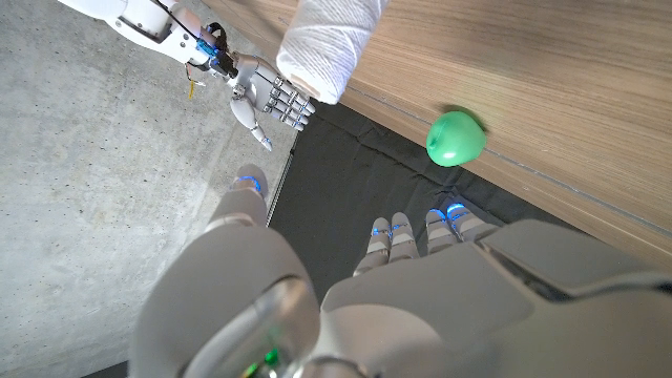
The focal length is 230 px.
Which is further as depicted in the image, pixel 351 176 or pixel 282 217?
pixel 282 217

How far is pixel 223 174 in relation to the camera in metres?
1.06

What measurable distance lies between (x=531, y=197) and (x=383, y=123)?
43.4 cm

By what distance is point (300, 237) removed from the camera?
1195mm

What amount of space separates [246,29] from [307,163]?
22.42 inches

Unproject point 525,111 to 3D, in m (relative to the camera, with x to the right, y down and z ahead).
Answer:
(0.191, -0.083, 0.236)

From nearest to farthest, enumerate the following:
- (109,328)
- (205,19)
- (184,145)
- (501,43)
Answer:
(501,43)
(205,19)
(184,145)
(109,328)

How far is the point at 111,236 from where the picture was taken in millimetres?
873

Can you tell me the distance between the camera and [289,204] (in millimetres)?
1260

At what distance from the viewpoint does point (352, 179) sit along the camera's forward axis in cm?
100.1

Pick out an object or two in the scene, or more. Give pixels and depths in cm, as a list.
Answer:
- ball [457,139]: 31.1 cm

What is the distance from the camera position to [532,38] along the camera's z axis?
0.16 meters

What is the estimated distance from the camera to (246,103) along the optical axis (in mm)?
507

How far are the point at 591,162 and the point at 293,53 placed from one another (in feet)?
1.06

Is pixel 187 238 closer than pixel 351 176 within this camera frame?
No

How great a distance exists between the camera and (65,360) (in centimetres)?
98.8

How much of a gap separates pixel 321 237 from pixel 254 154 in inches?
19.25

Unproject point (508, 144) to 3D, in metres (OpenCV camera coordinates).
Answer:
(0.245, -0.074, 0.332)
